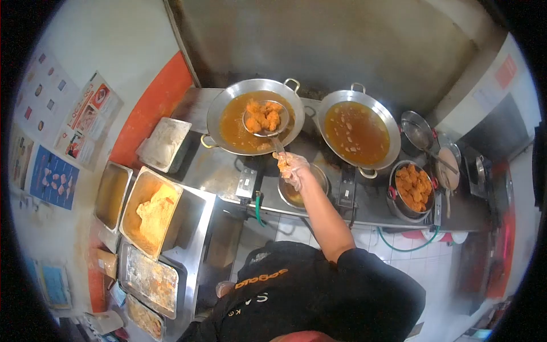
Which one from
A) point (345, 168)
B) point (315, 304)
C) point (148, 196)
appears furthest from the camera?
point (345, 168)

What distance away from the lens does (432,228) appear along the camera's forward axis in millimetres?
835

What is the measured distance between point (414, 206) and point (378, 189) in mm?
251

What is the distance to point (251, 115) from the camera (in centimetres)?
74.6

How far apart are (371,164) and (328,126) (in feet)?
0.93

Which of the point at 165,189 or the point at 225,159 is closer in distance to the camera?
the point at 165,189

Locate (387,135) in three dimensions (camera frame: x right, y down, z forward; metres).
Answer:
(0.615, -0.172, 0.838)

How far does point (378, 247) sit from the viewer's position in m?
1.44

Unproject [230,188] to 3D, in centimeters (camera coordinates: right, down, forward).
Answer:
(-26.0, 12.1, 94.1)

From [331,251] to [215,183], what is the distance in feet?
2.45

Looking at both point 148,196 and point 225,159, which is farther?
point 225,159

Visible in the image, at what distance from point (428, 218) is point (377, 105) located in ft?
2.75

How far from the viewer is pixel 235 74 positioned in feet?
4.12

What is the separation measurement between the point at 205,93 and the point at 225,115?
0.48 m

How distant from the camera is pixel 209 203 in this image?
2.311 ft

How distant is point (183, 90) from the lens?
114.8cm

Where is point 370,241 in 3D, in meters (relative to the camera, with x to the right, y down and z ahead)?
(0.898, 0.728, 1.435)

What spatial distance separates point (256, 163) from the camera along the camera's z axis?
0.94m

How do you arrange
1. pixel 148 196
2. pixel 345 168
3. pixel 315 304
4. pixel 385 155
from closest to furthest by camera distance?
1. pixel 315 304
2. pixel 148 196
3. pixel 385 155
4. pixel 345 168

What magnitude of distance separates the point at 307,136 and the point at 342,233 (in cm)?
74.1

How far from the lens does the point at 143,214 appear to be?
57.6 centimetres

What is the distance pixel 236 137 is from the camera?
805 mm

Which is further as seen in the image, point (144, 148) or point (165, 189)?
point (144, 148)
